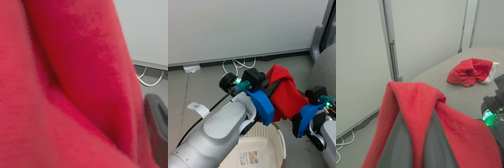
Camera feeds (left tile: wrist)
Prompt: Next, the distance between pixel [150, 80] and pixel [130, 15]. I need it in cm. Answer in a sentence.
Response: Pixel [150, 80] and pixel [130, 15] sit about 24.6 centimeters from each other.

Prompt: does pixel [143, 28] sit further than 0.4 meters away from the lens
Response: Yep.

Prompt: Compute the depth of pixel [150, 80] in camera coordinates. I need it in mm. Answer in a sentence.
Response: Pixel [150, 80] is at a depth of 783 millimeters.

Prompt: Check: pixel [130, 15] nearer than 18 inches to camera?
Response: Nope.

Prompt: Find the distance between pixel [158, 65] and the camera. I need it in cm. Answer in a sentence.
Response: In camera coordinates, pixel [158, 65] has a depth of 72.9 centimeters.

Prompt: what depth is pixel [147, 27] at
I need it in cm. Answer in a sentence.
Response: In this image, the depth of pixel [147, 27] is roughly 65.4 centimeters.

